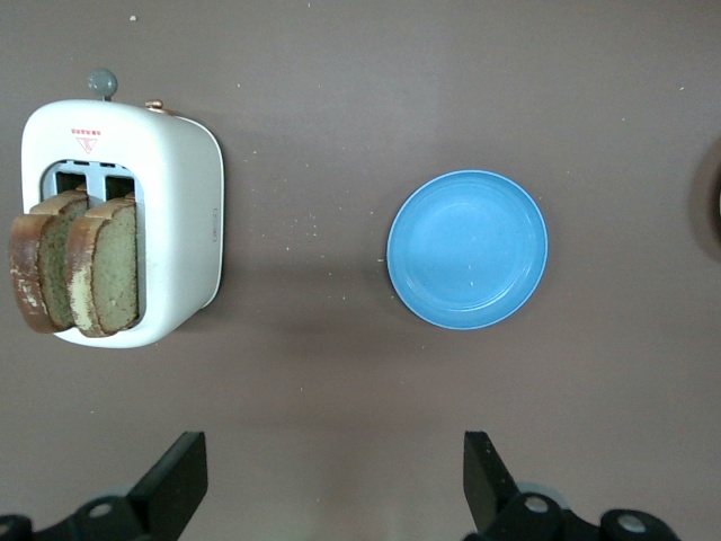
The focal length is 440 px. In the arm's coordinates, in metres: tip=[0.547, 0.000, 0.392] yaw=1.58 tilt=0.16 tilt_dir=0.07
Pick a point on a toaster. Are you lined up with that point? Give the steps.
Toaster: pixel (169, 225)
Where the gripper would land: (352, 245)
Offset right in the picture: about -0.159 m
Offset up in the picture: about 0.051 m
Picture right, in the arm's axes = (cos(yaw), sin(yaw)) = (cos(1.58), sin(1.58)) = (-0.009, 1.000)
Picture up, in the arm's axes = (-sin(yaw), cos(yaw)) = (-1.000, -0.009)
Move = offset right * picture right + offset up * picture up = -0.159 * (-0.009, 1.000) + 0.051 * (-1.000, -0.009) = (-0.050, -0.159) m
Target = tip + move = (0.547, 0.000) + (-0.050, -0.159) = (0.497, -0.159) m
Length of the move = sqrt((-0.050)^2 + (-0.159)^2) = 0.167 m
Lined up (within 0.02 m)? 0.167 >= 0.02, so no
